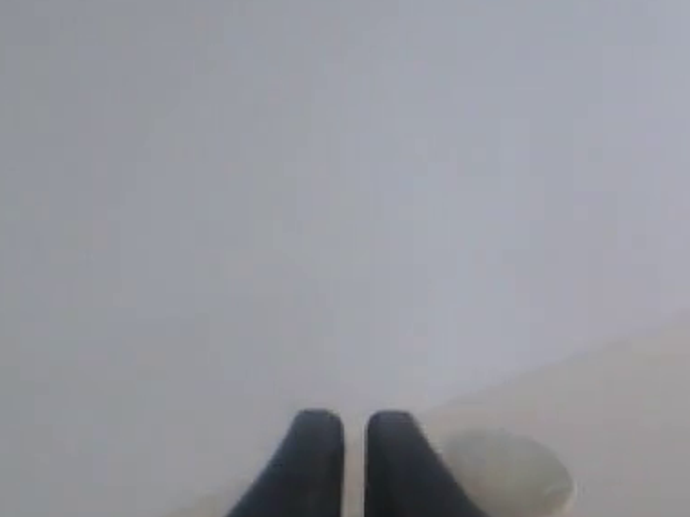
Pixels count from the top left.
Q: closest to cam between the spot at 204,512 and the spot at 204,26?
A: Of the spot at 204,512 and the spot at 204,26, the shallower in depth is the spot at 204,26.
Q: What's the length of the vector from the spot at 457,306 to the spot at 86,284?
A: The actual distance between the spot at 457,306 and the spot at 86,284 is close to 30.9 cm.
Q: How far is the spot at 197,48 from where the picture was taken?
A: The spot at 197,48 has a depth from the camera of 56.3 cm.
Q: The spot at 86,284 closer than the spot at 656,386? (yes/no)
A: Yes
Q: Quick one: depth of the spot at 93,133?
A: Relative to the camera, the spot at 93,133 sits at a depth of 55.4 cm.
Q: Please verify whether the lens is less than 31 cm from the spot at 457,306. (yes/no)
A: No
